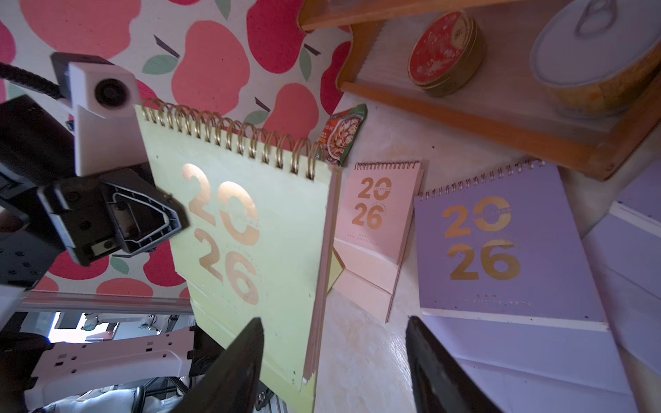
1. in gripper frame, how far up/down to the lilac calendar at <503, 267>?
Move the gripper 6.9 cm down.
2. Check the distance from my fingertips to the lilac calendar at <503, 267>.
21.3 cm in a straight line.
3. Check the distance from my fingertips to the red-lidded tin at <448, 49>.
35.3 cm in a straight line.
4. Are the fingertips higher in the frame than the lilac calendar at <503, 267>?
No.
